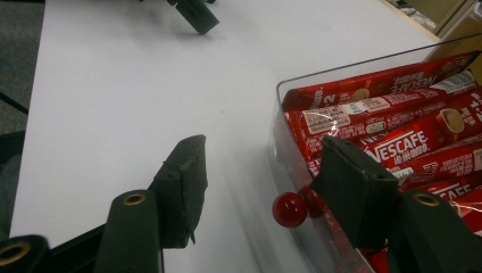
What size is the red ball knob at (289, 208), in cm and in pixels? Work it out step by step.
Real size ≈ 1.6 cm
Endpoints: (289, 192), (289, 226)
Apparent size = 226 − 192 = 34 px
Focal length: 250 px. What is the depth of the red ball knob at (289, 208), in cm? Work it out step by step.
Depth = focal length × real size ÷ apparent size = 250 × 1.6 ÷ 34 = 11.8 cm
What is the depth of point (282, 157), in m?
0.15
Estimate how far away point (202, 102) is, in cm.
20.0
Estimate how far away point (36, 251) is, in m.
0.05
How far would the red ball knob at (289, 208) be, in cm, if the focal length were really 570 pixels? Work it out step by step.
Depth = focal length × real size ÷ apparent size = 570 × 1.6 ÷ 34 = 26.8 cm
